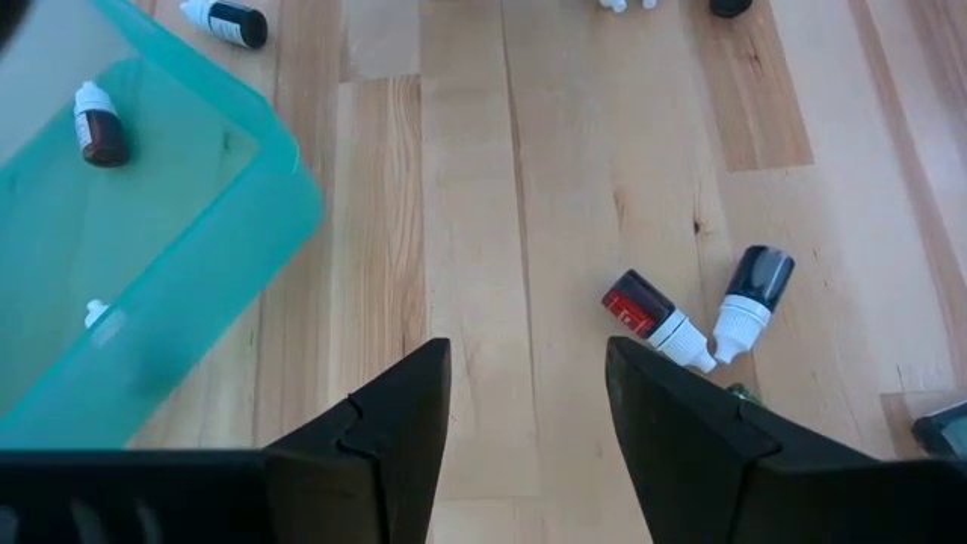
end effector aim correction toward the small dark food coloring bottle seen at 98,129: 20.4 cm to the left, 4.2 cm up
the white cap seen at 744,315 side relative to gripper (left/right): right
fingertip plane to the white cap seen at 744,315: 7.4 cm
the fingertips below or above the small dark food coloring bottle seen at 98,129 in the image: below
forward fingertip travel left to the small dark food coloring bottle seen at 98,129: 15.4 cm
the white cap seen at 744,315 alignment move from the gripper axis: 8.8 cm to the right, 2.2 cm down
